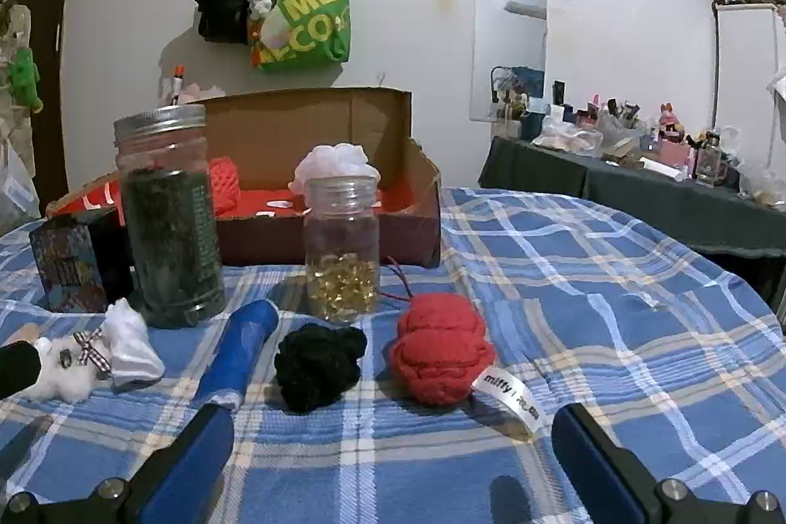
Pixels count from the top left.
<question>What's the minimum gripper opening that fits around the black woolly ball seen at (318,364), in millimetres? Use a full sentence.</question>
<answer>Width-wise, the black woolly ball seen at (318,364) comes in at 36mm.</answer>
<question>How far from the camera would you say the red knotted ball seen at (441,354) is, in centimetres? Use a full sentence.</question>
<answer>The red knotted ball seen at (441,354) lies at roughly 15.4cm from the camera.</answer>
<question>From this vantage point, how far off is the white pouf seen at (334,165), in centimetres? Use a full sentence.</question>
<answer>The depth of the white pouf seen at (334,165) is 38.3cm.</answer>
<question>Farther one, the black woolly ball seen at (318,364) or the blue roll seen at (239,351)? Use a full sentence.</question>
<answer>Of the black woolly ball seen at (318,364) and the blue roll seen at (239,351), the one farther from the camera is the blue roll.</answer>
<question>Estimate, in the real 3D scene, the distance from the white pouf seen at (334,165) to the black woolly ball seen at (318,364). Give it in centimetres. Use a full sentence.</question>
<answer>The black woolly ball seen at (318,364) lies at a distance from the white pouf seen at (334,165) of about 28.9cm.</answer>
